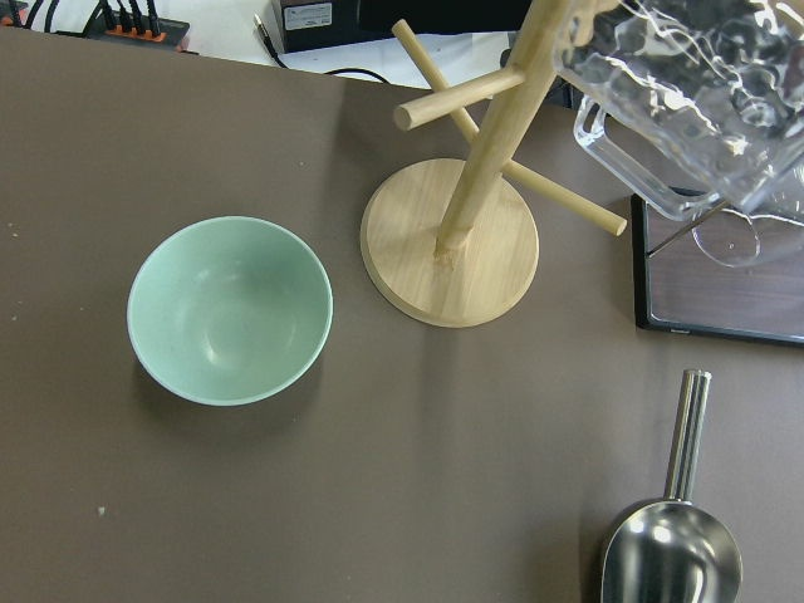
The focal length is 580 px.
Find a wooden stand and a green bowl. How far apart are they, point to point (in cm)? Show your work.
Wooden stand: at (447, 231), depth ≈ 44.6 cm
Green bowl: at (230, 300), depth ≈ 43.7 cm
Gap in the image plane ≈ 17.2 cm
Depth gap = 44.6 − 43.7 = 0.9 cm
Total distance = √(gap in the image plane² + depth gap²) = √(17.2² + 0.9²) = 17.2 cm
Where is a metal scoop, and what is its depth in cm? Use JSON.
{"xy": [671, 553], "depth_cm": 39.8}
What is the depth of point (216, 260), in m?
0.426
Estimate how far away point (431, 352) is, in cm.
45.8
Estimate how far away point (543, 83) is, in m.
0.281
